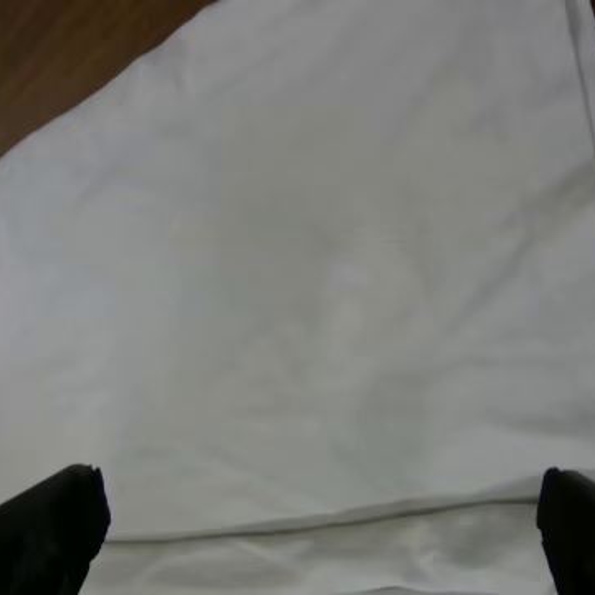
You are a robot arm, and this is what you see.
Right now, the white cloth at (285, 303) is 160 mm from the gripper tips.
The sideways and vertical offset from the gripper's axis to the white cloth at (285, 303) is 18 mm left and 36 mm down.
